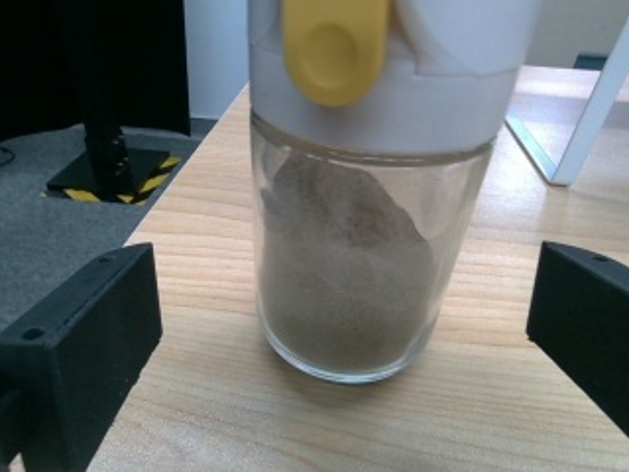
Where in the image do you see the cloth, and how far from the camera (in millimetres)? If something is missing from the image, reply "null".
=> null
Where in the image do you see the jar, and how far from the camera (in millimetres)? If something is missing from the image, reply "null".
=> (x=366, y=197), 85 millimetres
